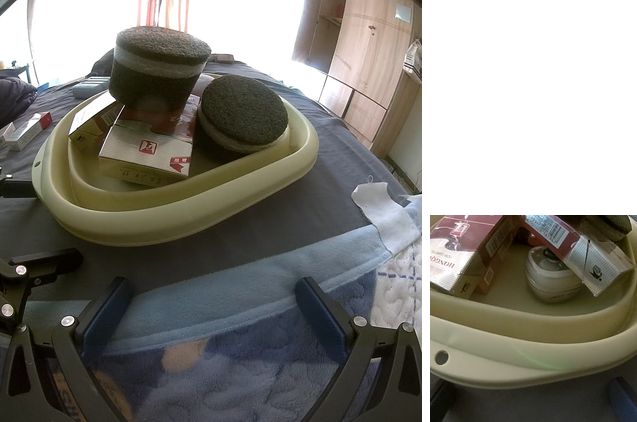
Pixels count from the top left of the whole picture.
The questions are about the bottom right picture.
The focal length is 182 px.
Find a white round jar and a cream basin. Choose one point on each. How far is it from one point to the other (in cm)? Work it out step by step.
White round jar: pixel (550, 274), depth: about 10.8 cm
Cream basin: pixel (503, 322), depth: about 8.9 cm
Difference in the image plane: about 3.9 cm
Depth difference = 10.8 - 8.9 = 1.9 cm
Straight-line distance = sqrt(difference in the image plane^2 + depth difference^2) = sqrt(3.9^2 + 1.9^2) = 4.3 cm
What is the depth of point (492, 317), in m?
0.089
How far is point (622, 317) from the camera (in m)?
0.103
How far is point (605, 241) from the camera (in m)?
0.111
